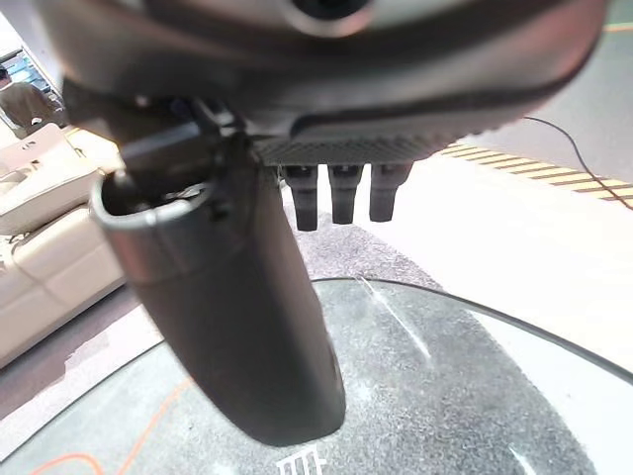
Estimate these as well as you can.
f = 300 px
Find the distance between the point at (90, 299) and the point at (312, 303). (in cm) Format: JSON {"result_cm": 129.7}
The point at (279, 129) is how far from the point at (186, 405), in cm? Format: JSON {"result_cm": 20.4}
Can you tell how far the point at (279, 129) is from the camera, in cm? Format: JSON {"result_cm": 6.1}
